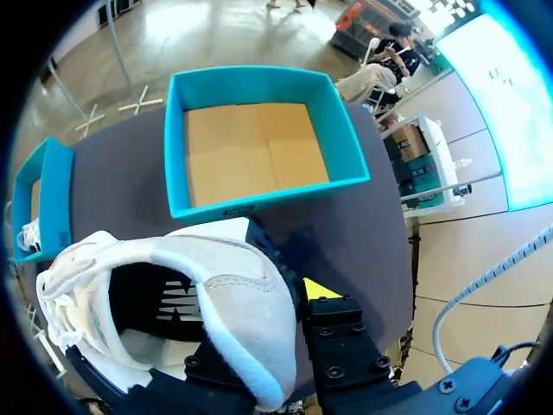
the surface at [328, 300] or the surface at [362, 78] farther away ... the surface at [362, 78]
the surface at [385, 120]/the surface at [332, 245] closer to camera ... the surface at [332, 245]
range to the surface at [265, 95] ... 16.1 inches
the surface at [336, 249] distance from the surface at [385, 120] ... 61.7 inches
the surface at [265, 95]–the surface at [328, 300] distance ... 19.2 inches
distance from camera to the surface at [361, 169] ... 14.3 inches
